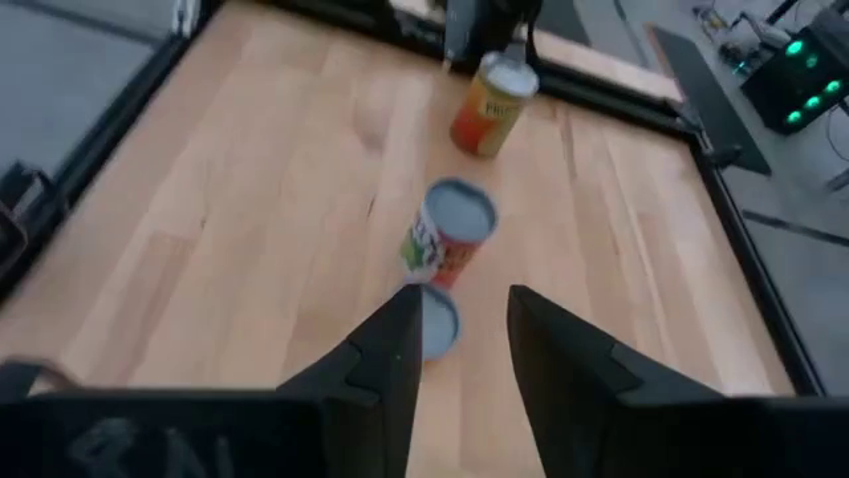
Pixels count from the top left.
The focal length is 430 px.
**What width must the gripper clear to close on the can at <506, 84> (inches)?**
2.4 inches

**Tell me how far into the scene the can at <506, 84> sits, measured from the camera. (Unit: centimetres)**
44.5 centimetres

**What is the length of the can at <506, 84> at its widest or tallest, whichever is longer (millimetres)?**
109 millimetres

